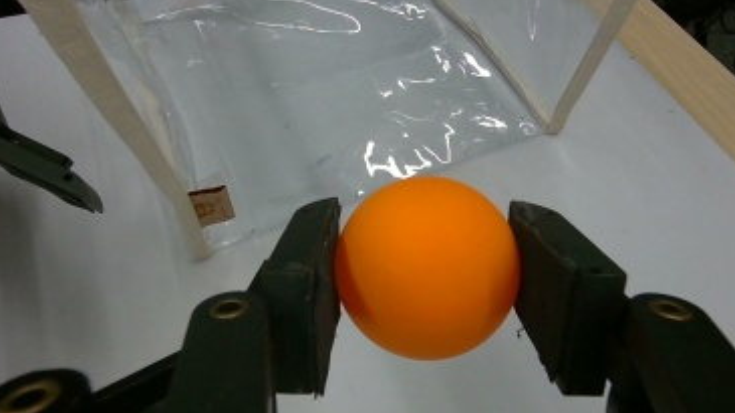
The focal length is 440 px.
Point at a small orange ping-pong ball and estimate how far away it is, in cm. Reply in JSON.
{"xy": [425, 254], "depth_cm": 8.1}
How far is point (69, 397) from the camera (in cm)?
5.5
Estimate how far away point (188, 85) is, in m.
0.303
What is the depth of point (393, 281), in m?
0.081
